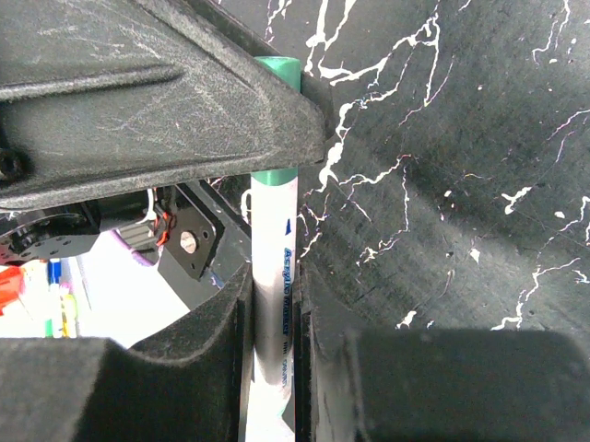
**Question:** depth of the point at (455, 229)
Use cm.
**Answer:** approx. 20.8 cm

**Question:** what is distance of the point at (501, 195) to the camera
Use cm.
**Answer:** approx. 19.0 cm

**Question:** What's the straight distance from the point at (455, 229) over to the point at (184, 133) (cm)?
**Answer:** approx. 16.1 cm

